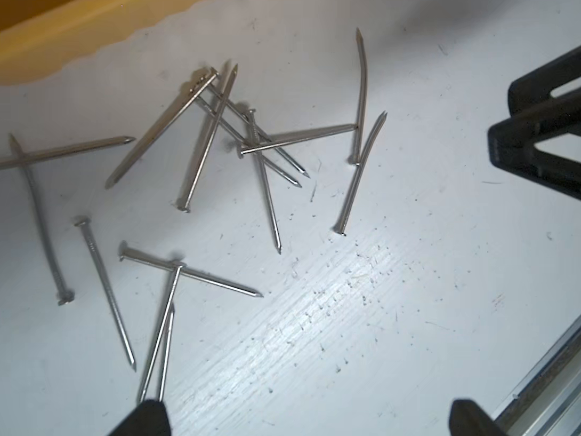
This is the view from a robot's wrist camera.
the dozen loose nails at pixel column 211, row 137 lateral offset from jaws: left by 2.0 in
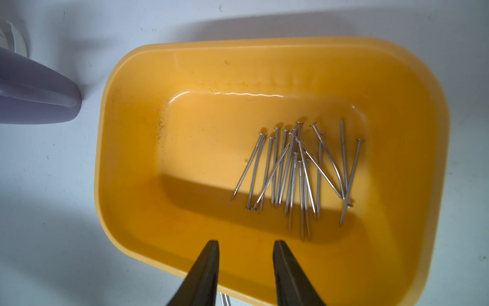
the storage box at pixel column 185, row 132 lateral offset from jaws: left by 2.8 in
